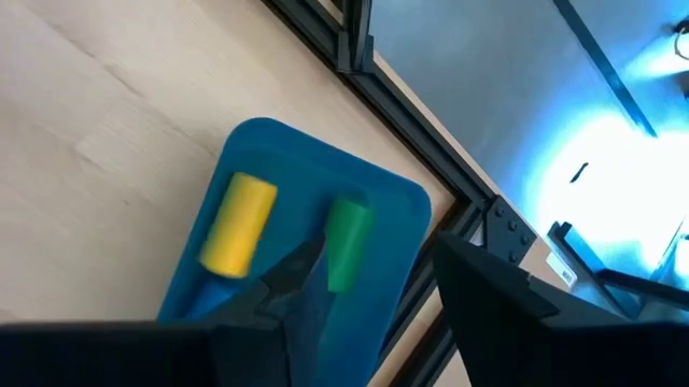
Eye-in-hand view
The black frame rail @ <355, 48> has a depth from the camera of 227 mm.
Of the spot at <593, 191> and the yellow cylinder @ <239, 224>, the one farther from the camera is the spot at <593, 191>.
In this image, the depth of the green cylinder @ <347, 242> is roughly 239 mm.
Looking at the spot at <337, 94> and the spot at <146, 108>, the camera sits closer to the spot at <146, 108>.
